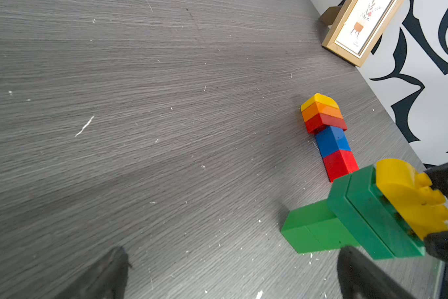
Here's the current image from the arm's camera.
claw tip to the paler green block at (313, 231) distance - 14.7 cm.
the green lego brick at (364, 195) from gripper fingertips - 12.5 cm.
